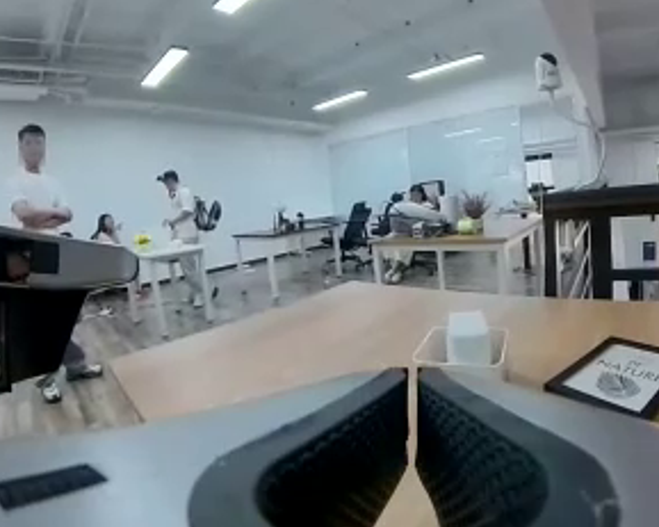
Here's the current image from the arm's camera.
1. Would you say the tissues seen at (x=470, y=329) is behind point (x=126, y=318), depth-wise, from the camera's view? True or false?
False.
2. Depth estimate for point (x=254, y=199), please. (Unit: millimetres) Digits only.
6350
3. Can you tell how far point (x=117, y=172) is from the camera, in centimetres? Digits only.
513.1
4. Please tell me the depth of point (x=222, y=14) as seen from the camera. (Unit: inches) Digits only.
152.4
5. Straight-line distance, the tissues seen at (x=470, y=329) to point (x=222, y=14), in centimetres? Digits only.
502.1
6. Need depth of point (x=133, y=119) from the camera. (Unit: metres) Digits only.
5.190
